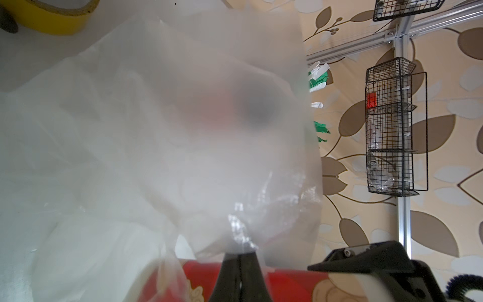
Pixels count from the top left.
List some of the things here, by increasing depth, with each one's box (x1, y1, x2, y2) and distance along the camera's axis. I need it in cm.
1. black wire basket: [365, 57, 419, 197]; 53.1 cm
2. red package: [366, 92, 377, 109]; 54.3 cm

